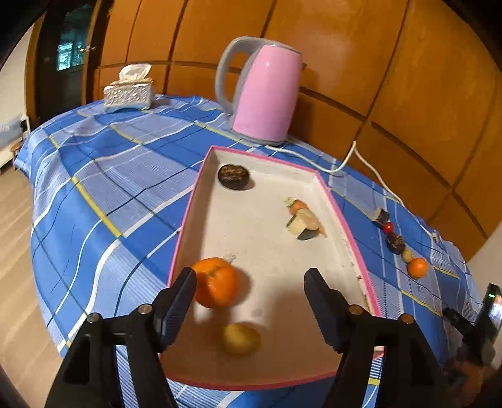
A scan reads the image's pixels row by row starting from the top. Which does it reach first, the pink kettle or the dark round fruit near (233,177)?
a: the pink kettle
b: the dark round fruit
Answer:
a
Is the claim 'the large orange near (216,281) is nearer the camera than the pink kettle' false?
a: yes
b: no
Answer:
b
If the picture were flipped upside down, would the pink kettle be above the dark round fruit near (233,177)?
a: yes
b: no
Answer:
b
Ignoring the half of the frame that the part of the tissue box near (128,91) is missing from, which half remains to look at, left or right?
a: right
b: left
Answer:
b
